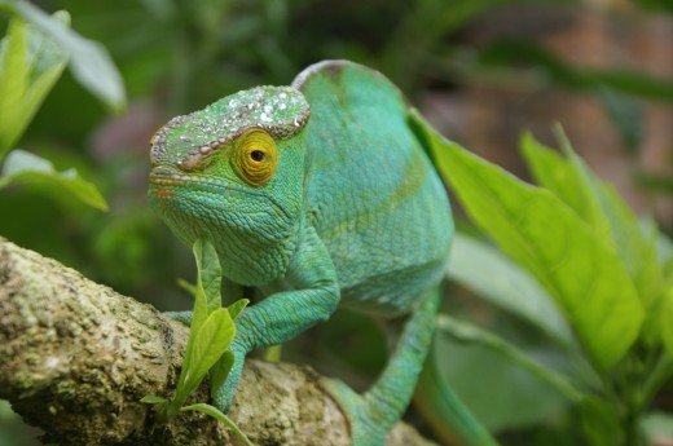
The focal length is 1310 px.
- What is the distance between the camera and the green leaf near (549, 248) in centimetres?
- 39.5 centimetres
